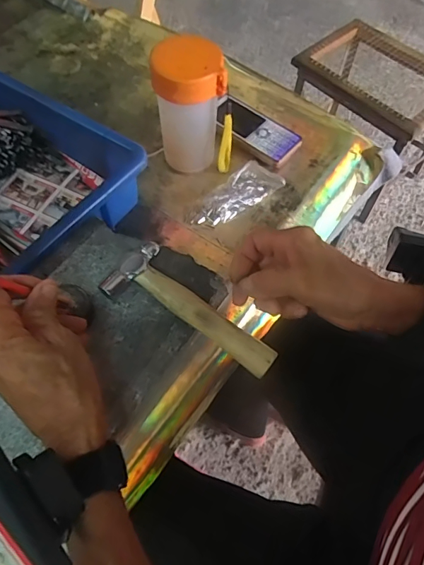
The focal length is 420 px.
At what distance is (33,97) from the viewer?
451mm

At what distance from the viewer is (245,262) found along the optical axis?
34.1 centimetres

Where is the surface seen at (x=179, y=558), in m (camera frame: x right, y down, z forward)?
(-0.027, 0.228, 0.348)

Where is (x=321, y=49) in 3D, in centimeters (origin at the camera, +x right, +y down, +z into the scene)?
(26.0, -55.2, 99.8)

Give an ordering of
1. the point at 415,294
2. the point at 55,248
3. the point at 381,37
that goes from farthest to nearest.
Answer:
the point at 381,37 > the point at 55,248 > the point at 415,294

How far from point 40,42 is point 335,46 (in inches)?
27.93

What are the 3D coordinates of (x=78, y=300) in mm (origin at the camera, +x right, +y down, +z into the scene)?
(-105, 14, 334)

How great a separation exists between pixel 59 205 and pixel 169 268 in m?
0.178

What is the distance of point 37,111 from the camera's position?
464 millimetres

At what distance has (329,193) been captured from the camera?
0.498m

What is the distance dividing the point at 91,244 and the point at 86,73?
1.075 feet

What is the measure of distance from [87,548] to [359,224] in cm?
108.2

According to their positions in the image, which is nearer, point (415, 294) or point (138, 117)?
point (415, 294)

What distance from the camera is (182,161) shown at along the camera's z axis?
48.9 cm

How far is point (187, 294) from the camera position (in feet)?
1.137

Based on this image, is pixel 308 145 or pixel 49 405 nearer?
pixel 49 405

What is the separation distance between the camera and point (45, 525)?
0.192m

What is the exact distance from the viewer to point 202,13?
5.196 ft

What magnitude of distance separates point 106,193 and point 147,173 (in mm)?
111

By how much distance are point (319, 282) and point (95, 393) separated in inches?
6.30

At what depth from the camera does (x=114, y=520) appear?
0.218m

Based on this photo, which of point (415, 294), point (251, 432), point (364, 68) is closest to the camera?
point (415, 294)

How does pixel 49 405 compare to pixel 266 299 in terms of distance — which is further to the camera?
pixel 266 299
